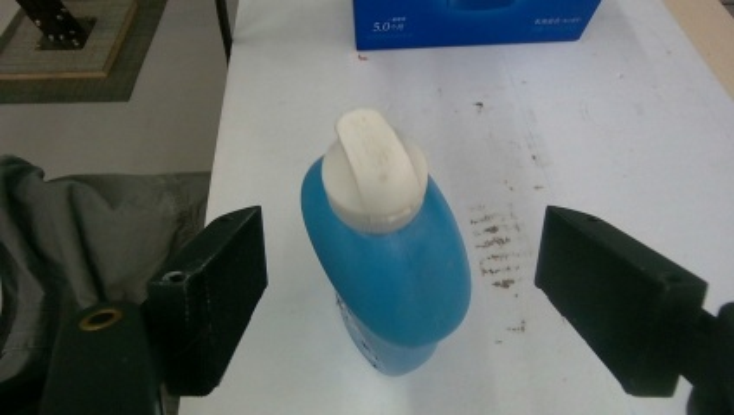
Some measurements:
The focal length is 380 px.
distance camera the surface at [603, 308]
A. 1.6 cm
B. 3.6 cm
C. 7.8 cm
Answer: C
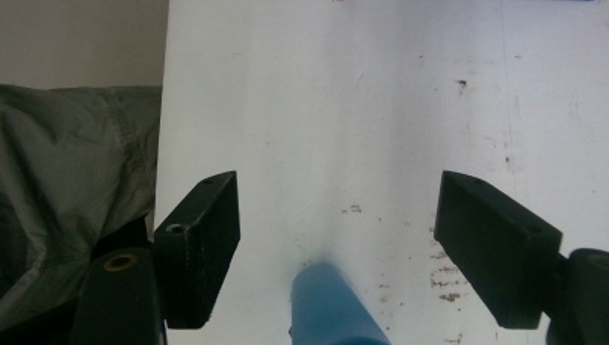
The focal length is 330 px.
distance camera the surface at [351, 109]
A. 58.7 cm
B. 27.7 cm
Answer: B
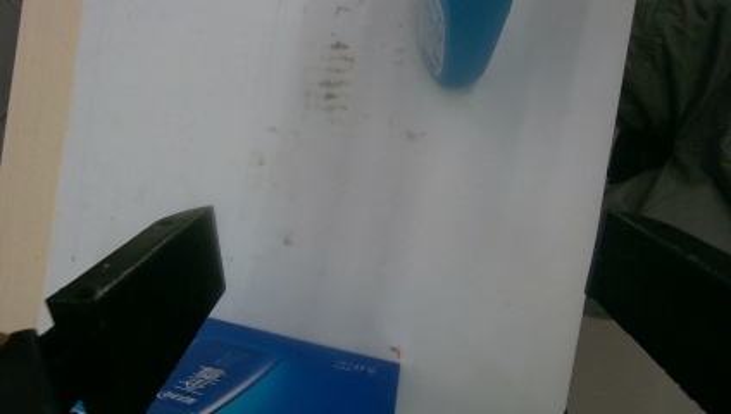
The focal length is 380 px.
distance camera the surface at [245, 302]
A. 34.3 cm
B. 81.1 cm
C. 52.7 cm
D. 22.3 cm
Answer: A
